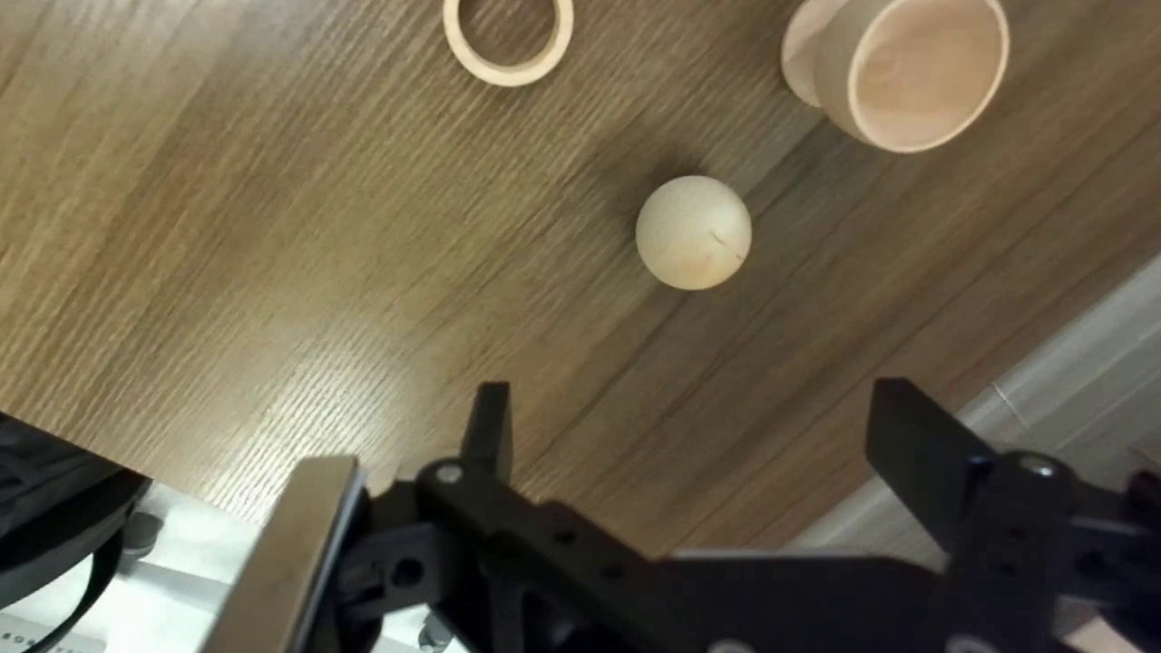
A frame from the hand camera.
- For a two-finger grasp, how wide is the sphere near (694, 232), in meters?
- 0.040 meters
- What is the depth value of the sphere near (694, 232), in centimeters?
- 22.8 centimeters
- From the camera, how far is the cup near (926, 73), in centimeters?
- 19.8 centimeters
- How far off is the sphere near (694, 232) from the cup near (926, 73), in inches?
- 3.3 inches
